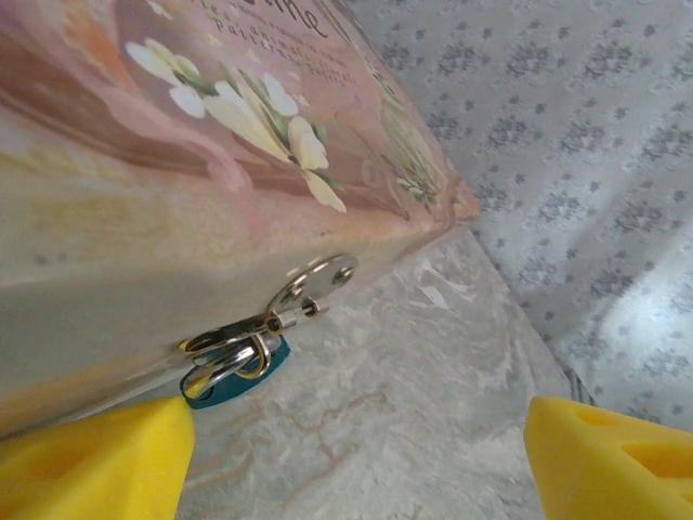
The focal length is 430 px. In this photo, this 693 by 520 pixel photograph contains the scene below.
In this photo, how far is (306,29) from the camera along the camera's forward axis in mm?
117

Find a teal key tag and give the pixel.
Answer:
[229,384]

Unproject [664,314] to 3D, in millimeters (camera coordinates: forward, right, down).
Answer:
(511, 380, 66)

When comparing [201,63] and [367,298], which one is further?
[367,298]

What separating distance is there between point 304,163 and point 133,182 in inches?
1.40

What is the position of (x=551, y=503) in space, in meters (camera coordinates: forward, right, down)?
(0.082, 0.039, 0.047)

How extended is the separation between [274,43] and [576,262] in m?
0.542

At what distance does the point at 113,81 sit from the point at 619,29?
590 mm

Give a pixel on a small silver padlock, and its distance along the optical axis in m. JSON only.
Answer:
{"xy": [315, 280], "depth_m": 0.078}

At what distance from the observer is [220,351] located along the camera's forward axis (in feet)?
0.269

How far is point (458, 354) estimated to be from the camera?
0.300m

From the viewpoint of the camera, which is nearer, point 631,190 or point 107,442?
point 107,442

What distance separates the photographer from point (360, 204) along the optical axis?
83 millimetres

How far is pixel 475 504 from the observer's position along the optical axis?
0.216 m

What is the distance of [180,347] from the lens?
74 millimetres

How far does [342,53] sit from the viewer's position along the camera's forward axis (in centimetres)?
13.1

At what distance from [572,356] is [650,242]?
174 millimetres

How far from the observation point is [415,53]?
56.8cm

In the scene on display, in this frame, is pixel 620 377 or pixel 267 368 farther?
pixel 620 377
